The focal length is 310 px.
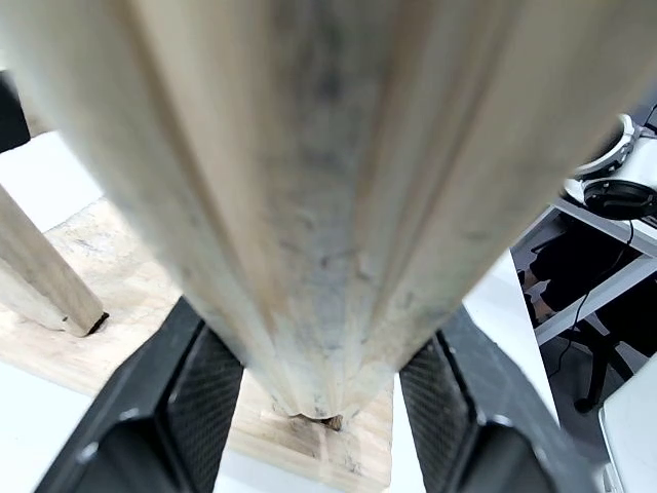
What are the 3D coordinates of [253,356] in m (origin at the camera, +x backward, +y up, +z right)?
(-0.073, -0.022, -0.018)

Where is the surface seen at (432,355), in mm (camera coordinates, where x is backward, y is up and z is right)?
(-62, -19, 21)

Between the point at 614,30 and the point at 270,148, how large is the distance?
0.126 ft

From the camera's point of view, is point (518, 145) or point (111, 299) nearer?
point (518, 145)

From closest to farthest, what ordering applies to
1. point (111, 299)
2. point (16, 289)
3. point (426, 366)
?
point (426, 366), point (16, 289), point (111, 299)

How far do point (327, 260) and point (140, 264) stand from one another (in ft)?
0.620

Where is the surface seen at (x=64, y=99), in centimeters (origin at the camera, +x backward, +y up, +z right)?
(-3.6, 1.9, -3.1)

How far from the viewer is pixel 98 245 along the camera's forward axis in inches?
7.68

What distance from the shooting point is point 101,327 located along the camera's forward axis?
0.164m

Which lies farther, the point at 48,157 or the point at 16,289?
the point at 48,157

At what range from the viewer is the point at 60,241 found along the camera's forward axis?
0.188m

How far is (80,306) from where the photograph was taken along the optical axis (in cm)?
15.2

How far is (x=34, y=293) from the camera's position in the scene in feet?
0.428

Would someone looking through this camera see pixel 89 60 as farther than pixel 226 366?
No

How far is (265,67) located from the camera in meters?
0.033

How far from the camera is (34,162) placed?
25.7 cm

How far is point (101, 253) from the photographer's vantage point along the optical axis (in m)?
0.193

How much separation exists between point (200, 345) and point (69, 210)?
254 millimetres

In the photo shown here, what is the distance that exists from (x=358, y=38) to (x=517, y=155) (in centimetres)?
2.3

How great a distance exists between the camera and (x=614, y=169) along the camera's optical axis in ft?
0.958

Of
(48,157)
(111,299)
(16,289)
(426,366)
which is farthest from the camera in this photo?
(48,157)

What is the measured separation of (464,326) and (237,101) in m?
0.057
